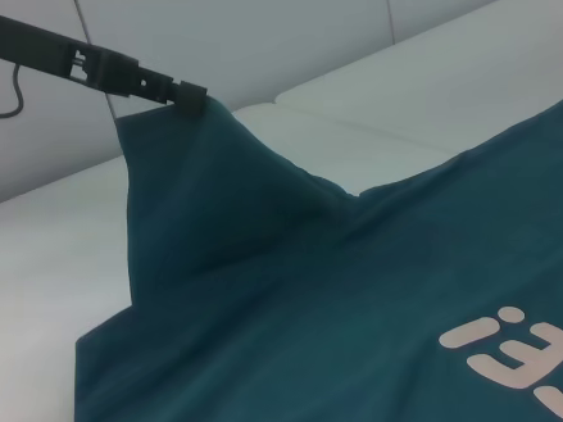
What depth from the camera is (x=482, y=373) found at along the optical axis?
39.7cm

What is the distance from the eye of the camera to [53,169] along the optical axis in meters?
0.870

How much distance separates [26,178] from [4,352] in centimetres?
36.1

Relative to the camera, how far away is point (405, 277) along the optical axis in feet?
1.617

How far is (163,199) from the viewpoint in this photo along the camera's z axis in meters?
0.511

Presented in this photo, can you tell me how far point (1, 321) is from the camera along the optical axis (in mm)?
577

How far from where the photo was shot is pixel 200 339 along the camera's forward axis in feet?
1.570

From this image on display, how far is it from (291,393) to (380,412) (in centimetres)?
5.2

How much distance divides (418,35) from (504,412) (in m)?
0.739

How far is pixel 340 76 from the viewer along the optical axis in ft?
3.097

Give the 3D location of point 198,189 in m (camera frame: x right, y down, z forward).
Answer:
(-0.055, -0.014, 0.511)

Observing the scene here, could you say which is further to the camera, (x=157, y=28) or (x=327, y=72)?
(x=327, y=72)

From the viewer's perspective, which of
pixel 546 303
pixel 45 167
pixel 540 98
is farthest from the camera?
pixel 45 167

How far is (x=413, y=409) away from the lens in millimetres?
384

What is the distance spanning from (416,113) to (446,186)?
18.6cm

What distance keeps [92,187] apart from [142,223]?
0.297 m

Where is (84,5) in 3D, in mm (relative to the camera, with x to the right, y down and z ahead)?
(-214, -222, 834)

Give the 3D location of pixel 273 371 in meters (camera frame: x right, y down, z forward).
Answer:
(-0.004, 0.089, 0.437)

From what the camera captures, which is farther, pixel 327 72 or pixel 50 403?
pixel 327 72

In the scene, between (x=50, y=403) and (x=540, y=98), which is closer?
(x=50, y=403)

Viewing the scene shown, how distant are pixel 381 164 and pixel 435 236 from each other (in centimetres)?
15.0

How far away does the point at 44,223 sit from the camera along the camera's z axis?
73.4 cm

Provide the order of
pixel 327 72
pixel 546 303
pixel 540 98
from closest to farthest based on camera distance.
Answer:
1. pixel 546 303
2. pixel 540 98
3. pixel 327 72
